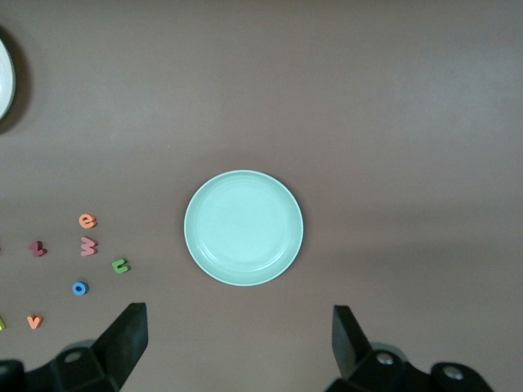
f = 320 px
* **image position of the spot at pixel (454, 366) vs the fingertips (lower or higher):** lower
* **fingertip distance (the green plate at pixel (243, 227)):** 15.1 inches
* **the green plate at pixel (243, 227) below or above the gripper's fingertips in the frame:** above
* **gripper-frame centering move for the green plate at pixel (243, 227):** 0.8 inches to the left and 1.4 inches down
